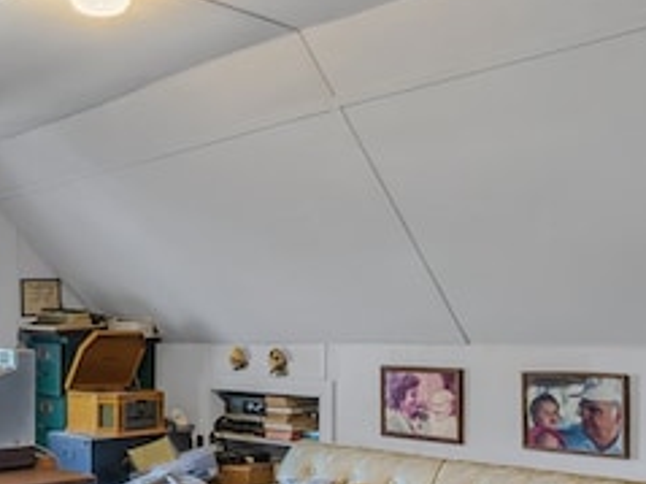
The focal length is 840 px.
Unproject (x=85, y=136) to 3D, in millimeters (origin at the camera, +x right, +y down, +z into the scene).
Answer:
(-1158, -511, 4009)

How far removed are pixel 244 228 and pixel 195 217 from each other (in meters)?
0.28

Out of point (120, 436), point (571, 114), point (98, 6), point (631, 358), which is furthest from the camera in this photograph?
point (120, 436)

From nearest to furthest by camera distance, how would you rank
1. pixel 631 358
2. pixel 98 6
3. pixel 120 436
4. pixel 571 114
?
pixel 98 6, pixel 571 114, pixel 631 358, pixel 120 436

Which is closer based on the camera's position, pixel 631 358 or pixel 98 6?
pixel 98 6

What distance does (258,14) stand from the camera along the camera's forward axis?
2.87 m

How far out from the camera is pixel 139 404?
479 cm

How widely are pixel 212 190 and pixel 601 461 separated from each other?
199 centimetres

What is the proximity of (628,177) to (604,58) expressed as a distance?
458 millimetres

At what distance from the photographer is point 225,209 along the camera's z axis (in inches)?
158

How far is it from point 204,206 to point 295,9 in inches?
56.2

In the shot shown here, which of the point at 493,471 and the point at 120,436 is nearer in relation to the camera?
the point at 493,471

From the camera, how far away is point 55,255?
5.05 meters

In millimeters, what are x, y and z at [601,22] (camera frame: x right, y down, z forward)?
(726, -581, 2610)

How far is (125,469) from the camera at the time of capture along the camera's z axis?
468cm

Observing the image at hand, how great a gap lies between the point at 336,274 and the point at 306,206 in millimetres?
420

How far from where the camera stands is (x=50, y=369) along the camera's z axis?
191 inches

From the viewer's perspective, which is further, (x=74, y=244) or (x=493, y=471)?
(x=74, y=244)

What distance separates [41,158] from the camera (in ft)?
14.1

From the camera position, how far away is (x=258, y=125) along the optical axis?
351 centimetres

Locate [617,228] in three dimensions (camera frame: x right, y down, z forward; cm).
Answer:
(96, -3, 316)

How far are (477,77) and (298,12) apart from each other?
1.98 ft

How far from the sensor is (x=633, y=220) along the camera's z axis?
311cm
